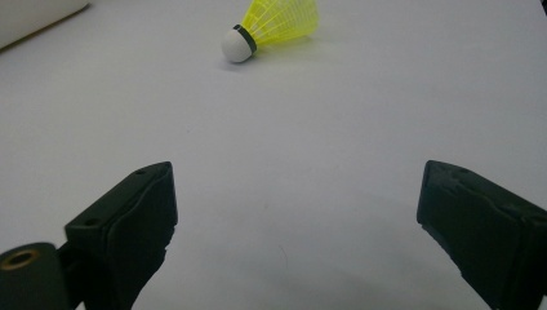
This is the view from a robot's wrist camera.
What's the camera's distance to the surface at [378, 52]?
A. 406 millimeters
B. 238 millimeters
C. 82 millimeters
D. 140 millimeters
B.
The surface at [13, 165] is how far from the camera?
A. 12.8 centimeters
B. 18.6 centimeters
B.
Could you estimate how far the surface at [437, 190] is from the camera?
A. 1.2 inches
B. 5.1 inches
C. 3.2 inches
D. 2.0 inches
C.
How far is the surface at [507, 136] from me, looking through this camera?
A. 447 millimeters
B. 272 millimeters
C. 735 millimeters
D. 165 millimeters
D.
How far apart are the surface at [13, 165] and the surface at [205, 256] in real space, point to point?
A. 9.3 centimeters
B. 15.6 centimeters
B.
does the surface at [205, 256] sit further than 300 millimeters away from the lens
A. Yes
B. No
B.
